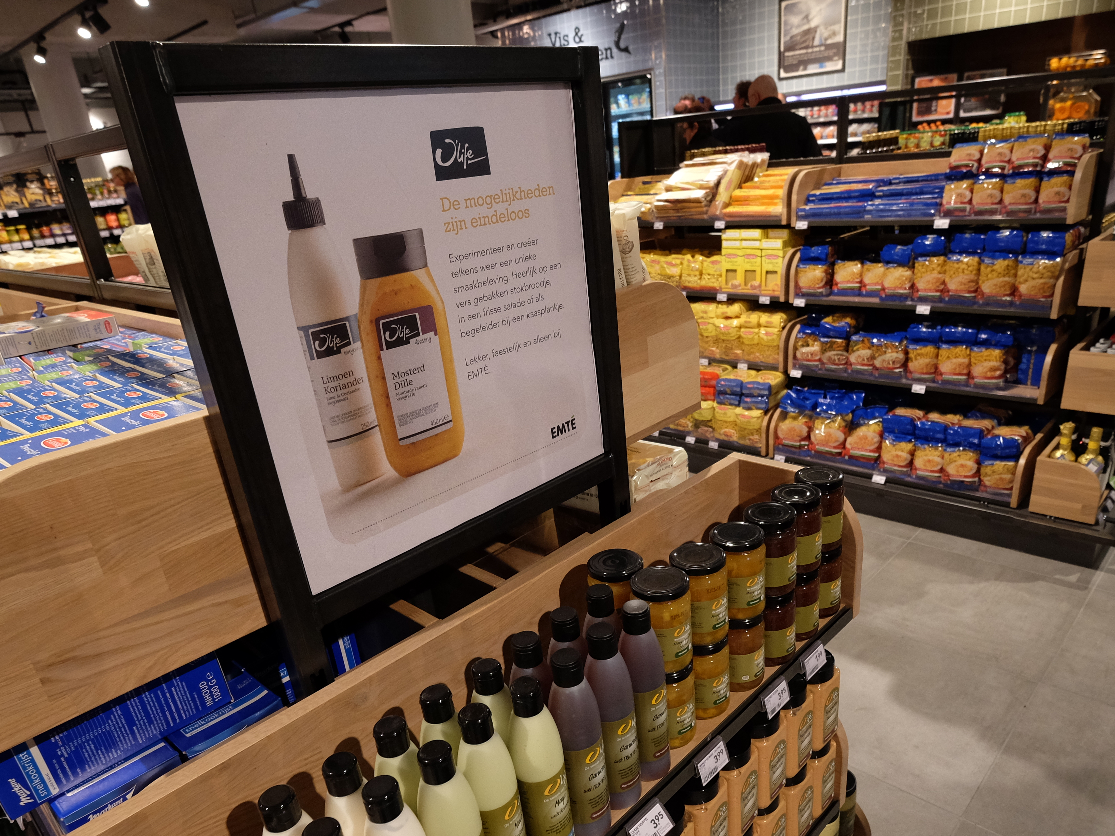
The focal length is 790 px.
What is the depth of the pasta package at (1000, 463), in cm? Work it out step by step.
Edges: (996, 434), (995, 492)
Real span ~ 20.5 cm
Apparent span = sqrt((996 - 995)**2 + (492 - 434)**2) = 58 px
Depth = focal length * real span / apparent span = 790 * 20.5 / 58 = 279.2 cm
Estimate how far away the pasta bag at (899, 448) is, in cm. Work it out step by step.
Edges: (898, 414), (895, 473)
Real span ~ 23.2 cm
Apparent span = sqrt((898 - 895)**2 + (473 - 414)**2) = 59 px
Depth = focal length * real span / apparent span = 790 * 23.2 / 59 = 310.6 cm
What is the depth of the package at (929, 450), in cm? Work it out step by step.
Edges: (931, 420), (926, 479)
Real span ~ 22.1 cm
Apparent span = sqrt((931 - 926)**2 + (479 - 420)**2) = 59 px
Depth = focal length * real span / apparent span = 790 * 22.1 / 59 = 295.9 cm
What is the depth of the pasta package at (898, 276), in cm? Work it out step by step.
Edges: (897, 244), (896, 300)
Real span ~ 20.5 cm
Apparent span = sqrt((897 - 896)**2 + (300 - 244)**2) = 56 px
Depth = focal length * real span / apparent span = 790 * 20.5 / 56 = 289.2 cm
